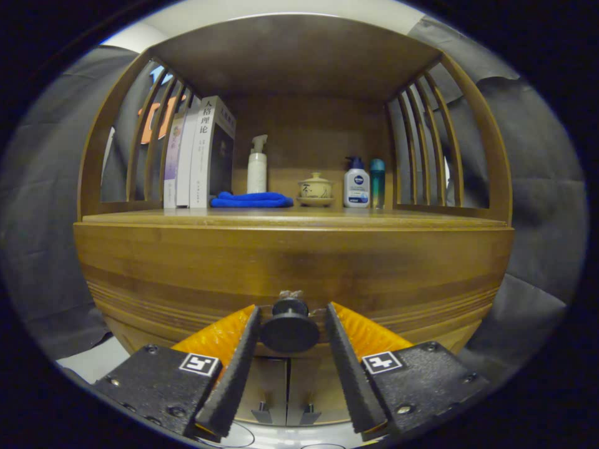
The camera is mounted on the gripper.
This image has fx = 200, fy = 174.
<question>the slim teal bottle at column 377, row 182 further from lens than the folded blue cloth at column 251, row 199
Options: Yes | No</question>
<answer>Yes</answer>
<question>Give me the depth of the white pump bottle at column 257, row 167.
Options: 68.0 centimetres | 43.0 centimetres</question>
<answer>43.0 centimetres</answer>
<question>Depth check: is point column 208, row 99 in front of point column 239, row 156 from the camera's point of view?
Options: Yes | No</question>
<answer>Yes</answer>
